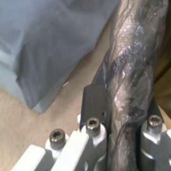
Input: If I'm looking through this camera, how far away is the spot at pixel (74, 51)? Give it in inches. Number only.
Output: 20.5
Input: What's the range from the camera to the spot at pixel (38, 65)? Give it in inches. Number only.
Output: 16.7
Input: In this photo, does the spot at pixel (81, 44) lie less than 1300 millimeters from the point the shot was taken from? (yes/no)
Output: yes
